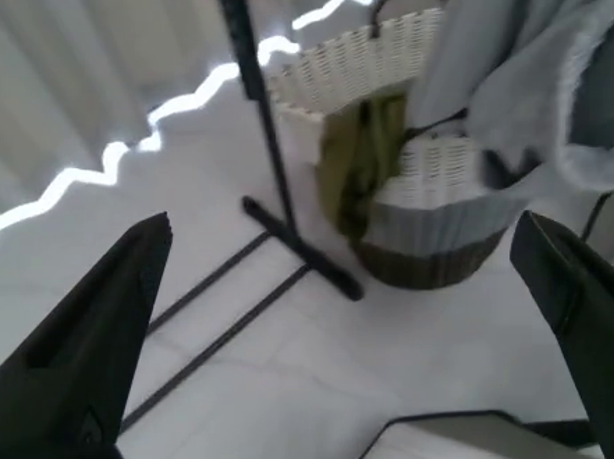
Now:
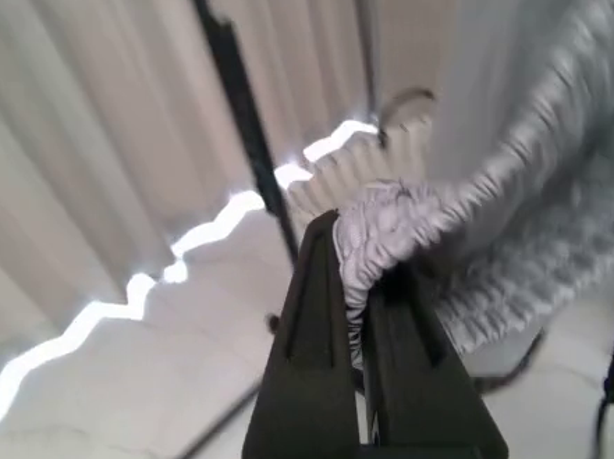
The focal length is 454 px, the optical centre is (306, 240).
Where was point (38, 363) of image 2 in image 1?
[12, 221]
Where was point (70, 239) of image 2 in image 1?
[39, 100]
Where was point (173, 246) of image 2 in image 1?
[149, 116]
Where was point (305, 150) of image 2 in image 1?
[294, 22]
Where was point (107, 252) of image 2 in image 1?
[80, 116]
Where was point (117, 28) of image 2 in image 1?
out of view
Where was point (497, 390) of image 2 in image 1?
[447, 284]
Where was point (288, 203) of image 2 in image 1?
[269, 90]
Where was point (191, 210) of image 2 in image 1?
[169, 77]
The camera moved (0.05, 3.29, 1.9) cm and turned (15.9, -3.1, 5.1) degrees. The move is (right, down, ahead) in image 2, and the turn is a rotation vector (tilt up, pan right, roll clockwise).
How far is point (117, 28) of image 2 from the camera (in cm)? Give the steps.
Same point in image 1: out of view, so can't triangulate
Depth ≈ 111.0 cm
